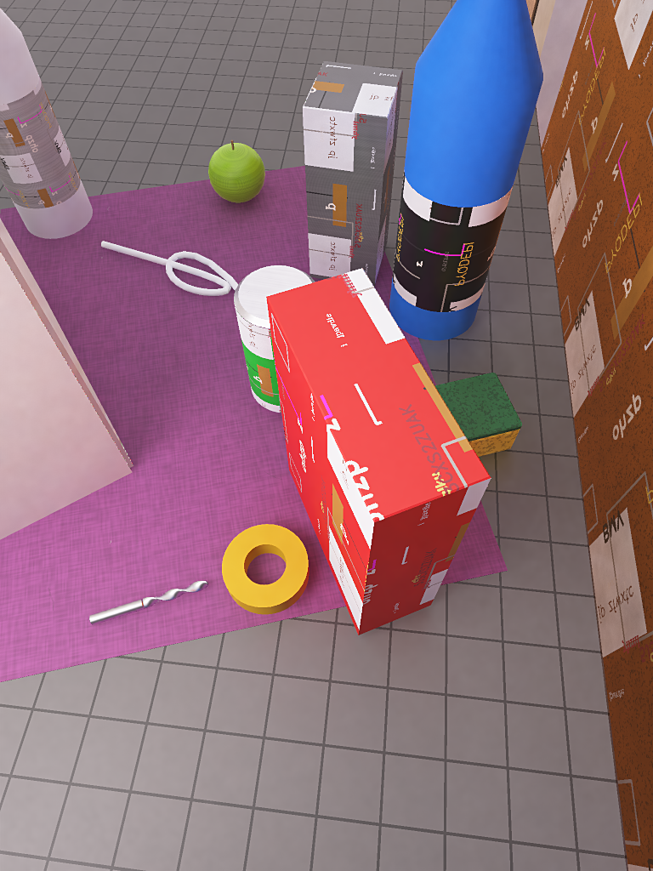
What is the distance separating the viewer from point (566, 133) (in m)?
1.088

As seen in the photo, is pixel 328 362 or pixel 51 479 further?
pixel 51 479

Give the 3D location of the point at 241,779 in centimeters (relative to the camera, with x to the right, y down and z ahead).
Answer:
(-5.7, 22.8, 40.2)

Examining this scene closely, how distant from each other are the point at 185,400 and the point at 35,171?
0.289m

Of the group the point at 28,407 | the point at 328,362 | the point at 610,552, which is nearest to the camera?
the point at 328,362

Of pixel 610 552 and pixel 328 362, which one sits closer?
pixel 328 362

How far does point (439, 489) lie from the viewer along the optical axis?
27.9cm

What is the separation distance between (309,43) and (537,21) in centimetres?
98.8

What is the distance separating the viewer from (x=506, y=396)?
1.682ft

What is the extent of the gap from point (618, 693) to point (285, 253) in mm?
616

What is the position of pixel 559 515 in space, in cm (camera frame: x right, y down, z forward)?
(19.1, 6.5, 49.9)

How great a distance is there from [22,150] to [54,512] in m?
0.359

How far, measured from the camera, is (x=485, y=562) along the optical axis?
0.478m

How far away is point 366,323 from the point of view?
333 mm

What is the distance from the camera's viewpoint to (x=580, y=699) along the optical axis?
1.396 ft

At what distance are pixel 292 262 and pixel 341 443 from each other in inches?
16.23

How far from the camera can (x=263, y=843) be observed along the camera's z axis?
0.384 metres

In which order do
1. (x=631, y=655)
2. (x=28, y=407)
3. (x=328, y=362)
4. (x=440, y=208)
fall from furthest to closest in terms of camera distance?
(x=631, y=655), (x=440, y=208), (x=28, y=407), (x=328, y=362)

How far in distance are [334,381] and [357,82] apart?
32.8 centimetres

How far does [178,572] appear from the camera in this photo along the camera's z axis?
0.476 m

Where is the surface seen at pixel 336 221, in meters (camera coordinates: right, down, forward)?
(0.009, -0.202, 0.574)

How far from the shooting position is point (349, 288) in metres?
0.347
